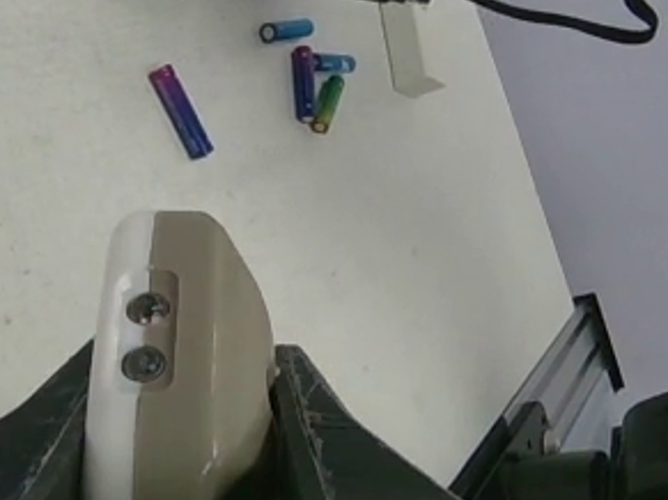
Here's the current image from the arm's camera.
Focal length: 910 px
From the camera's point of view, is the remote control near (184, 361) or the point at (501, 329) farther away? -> Looks like the point at (501, 329).
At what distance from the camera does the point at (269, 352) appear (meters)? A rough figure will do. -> 0.12 meters, roughly.
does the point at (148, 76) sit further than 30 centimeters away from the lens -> yep
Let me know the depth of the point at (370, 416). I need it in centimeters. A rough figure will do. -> The point at (370, 416) sits about 48 centimeters away.
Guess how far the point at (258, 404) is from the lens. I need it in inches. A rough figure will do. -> Depth: 4 inches.
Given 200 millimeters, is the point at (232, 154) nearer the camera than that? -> nope
